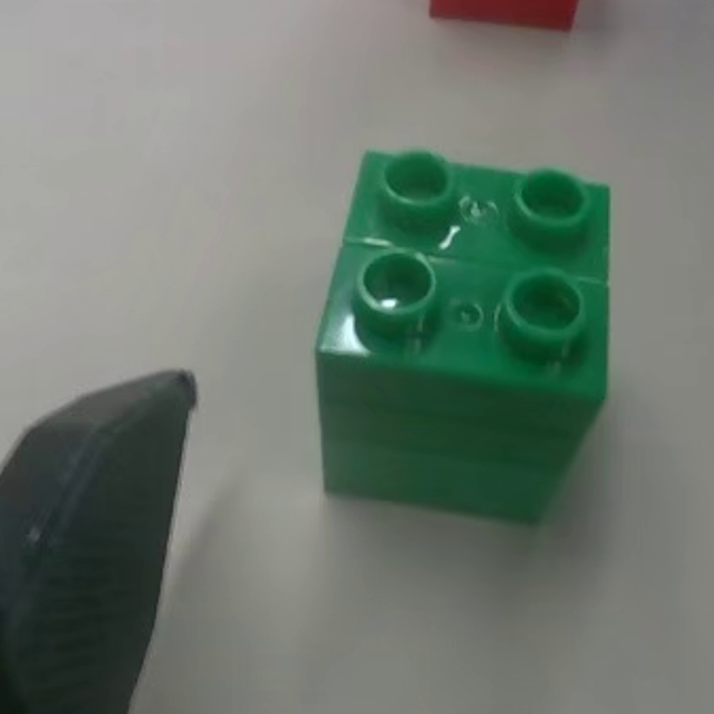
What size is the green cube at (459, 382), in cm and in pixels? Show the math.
True size ≈ 4.4 cm
Edge pixels: (441, 508), (490, 167)
Apparent size = √((490 − 441)² + (508 − 167)²) = 345 px
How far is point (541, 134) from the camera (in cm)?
15.1
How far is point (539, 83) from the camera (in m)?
0.159
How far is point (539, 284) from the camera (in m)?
0.090
